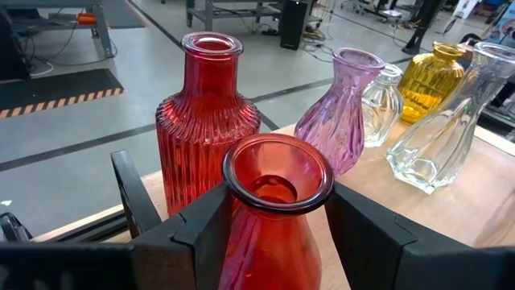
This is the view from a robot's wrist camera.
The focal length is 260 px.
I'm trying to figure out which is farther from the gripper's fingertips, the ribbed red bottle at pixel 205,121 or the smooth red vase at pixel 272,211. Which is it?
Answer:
the ribbed red bottle
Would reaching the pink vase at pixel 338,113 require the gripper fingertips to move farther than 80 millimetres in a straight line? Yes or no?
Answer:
yes
